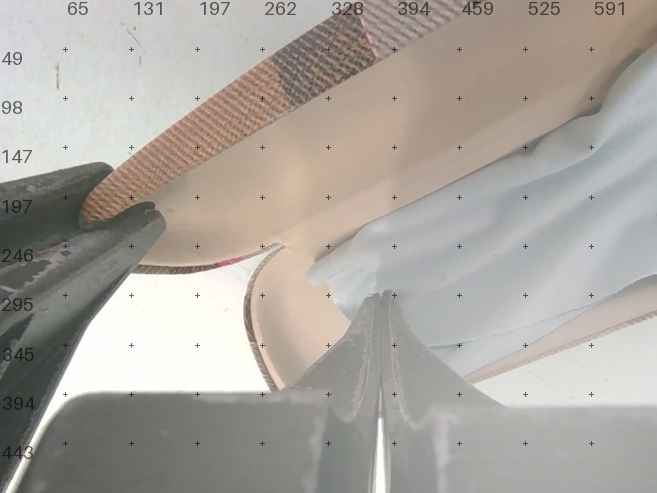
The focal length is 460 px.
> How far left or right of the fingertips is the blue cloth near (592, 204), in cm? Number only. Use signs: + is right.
5.9
